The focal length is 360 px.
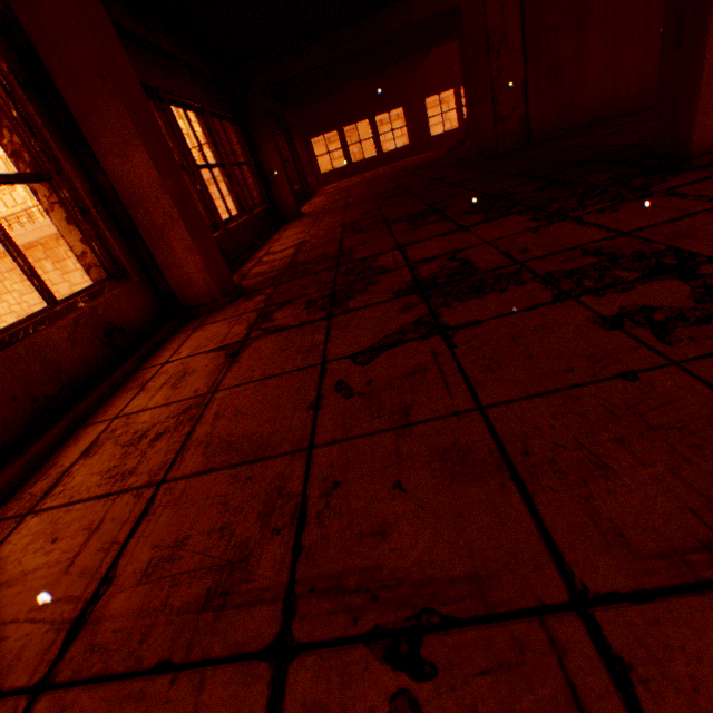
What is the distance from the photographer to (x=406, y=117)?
14992mm

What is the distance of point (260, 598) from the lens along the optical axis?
2.60 ft

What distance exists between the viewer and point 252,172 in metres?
6.79

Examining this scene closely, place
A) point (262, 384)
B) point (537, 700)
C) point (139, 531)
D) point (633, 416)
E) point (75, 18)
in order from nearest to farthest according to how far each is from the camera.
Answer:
1. point (537, 700)
2. point (633, 416)
3. point (139, 531)
4. point (262, 384)
5. point (75, 18)

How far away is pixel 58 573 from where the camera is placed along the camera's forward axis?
1030 mm

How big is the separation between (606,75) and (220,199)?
35118mm

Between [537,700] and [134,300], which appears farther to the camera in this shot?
[134,300]

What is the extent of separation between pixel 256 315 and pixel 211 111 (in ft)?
15.4

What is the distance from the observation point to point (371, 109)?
14805 millimetres

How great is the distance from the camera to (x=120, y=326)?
8.13ft

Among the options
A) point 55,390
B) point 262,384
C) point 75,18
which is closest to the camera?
point 262,384

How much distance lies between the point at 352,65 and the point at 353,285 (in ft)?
29.7

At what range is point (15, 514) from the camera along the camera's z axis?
135 centimetres

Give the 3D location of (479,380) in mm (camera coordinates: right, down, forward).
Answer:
(422, 82, 1221)

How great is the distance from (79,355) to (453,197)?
13.4 ft

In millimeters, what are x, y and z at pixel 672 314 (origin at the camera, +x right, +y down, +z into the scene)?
(1081, -143, 1220)

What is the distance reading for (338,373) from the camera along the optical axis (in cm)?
154

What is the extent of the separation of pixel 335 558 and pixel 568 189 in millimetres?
3479

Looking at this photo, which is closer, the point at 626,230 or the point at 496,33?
the point at 626,230

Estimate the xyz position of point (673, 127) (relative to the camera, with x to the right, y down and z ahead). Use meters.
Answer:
(2.32, -1.67, 2.61)

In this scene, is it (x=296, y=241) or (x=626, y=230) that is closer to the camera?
(x=626, y=230)

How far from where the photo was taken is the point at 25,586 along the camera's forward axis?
1.02 meters

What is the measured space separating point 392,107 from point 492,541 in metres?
17.7
